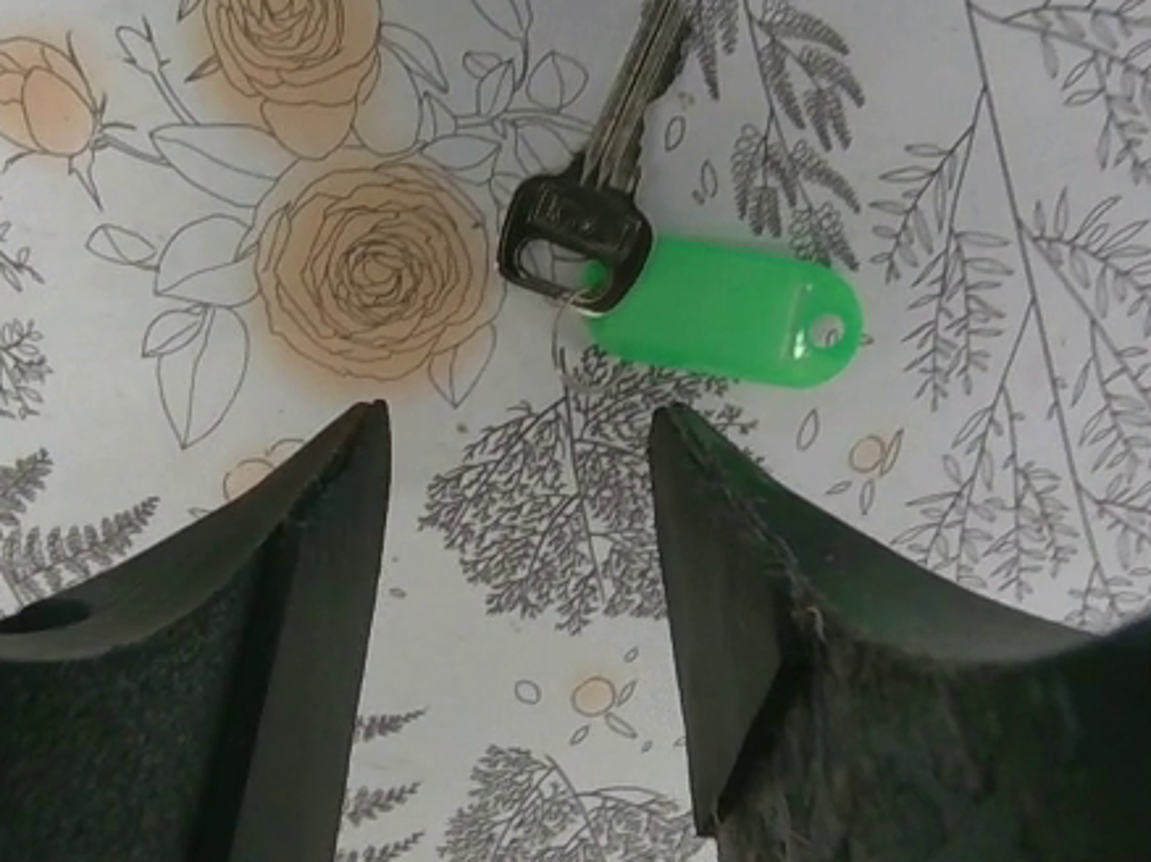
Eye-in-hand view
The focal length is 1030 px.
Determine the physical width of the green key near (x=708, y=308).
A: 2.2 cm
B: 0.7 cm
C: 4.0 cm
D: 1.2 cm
A
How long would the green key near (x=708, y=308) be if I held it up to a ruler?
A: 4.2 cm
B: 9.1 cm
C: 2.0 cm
A
